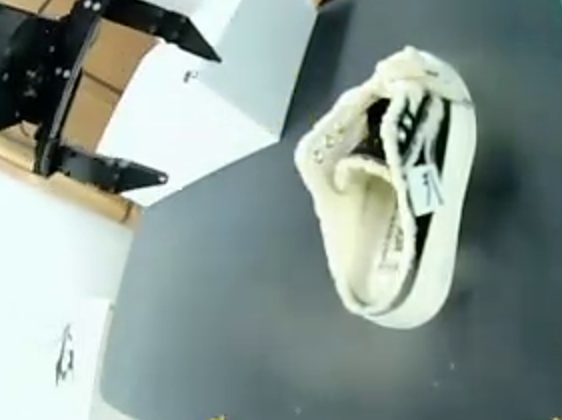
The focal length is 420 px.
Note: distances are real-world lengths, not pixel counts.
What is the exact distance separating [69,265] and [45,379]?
0.416m

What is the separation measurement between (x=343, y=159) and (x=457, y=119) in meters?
0.100

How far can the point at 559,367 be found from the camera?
0.680 feet

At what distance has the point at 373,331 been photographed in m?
0.323

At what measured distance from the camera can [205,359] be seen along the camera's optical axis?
0.472 meters

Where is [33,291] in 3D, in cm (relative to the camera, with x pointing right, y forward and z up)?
(-90.5, 130.8, -23.2)

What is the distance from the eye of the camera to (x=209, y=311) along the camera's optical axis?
0.503 metres

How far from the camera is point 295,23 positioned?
628 mm

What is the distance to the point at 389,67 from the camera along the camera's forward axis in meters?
0.333

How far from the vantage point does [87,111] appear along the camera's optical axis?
4.614 feet

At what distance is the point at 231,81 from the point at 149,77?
0.402 m

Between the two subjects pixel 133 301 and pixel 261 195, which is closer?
pixel 261 195

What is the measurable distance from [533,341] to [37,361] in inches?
61.25

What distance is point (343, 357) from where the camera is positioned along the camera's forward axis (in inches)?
13.11

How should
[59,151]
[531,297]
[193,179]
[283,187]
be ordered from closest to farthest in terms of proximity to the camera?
[531,297]
[59,151]
[283,187]
[193,179]

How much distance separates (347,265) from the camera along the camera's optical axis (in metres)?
0.314

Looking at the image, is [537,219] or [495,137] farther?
[495,137]

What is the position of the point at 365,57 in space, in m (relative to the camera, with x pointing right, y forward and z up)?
(0.097, 0.514, 0.199)

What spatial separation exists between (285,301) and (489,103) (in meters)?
0.270

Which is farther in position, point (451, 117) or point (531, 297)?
point (451, 117)

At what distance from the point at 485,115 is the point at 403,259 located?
0.546 feet

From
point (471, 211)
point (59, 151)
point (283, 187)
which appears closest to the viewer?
point (59, 151)

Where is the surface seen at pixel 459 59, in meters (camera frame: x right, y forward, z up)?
(0.173, 0.395, 0.164)
